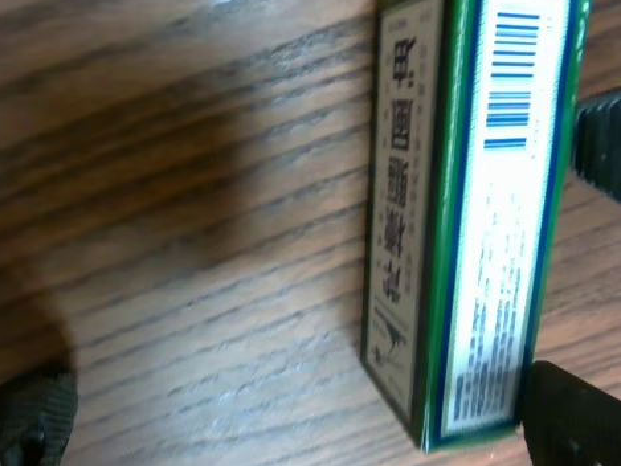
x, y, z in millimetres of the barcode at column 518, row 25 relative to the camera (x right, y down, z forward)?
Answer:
(36, -33, 69)
